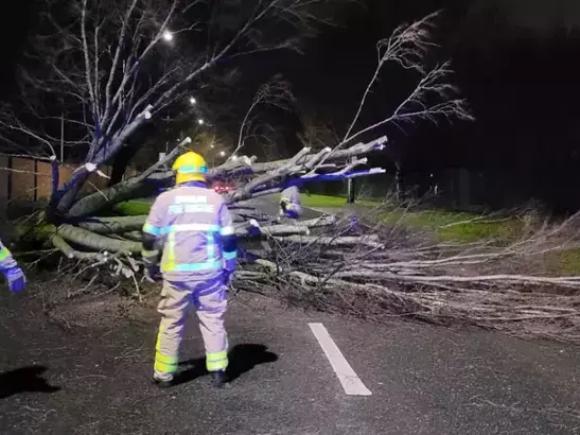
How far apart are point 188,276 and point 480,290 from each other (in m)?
3.77

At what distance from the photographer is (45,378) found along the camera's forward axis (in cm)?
469

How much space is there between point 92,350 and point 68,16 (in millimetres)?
10192

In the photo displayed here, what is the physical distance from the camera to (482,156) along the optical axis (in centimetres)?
2853

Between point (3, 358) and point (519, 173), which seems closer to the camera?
point (3, 358)

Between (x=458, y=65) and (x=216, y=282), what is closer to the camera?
(x=216, y=282)

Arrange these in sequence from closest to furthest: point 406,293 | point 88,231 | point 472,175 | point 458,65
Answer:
point 406,293, point 88,231, point 458,65, point 472,175

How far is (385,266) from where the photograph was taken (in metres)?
7.15

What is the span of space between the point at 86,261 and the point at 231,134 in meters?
19.6

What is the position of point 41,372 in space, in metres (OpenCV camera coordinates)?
(-1.93, 1.21, 4.81)

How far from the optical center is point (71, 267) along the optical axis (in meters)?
7.92

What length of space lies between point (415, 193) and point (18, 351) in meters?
6.76

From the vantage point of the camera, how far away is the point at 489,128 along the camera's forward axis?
26.7m

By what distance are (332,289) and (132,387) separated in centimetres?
313

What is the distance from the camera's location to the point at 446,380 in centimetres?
471

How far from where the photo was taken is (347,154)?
7.90 meters

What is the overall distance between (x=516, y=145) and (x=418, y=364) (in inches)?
925

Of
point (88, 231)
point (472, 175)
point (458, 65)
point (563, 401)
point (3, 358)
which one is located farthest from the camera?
point (472, 175)

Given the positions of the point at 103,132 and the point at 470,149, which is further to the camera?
the point at 470,149

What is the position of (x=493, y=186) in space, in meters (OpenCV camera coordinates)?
(9.51, -1.46, 27.56)

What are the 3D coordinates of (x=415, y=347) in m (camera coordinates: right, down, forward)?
(1.18, 1.22, 5.59)

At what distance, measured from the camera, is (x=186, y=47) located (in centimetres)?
1298

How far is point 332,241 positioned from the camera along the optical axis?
301 inches
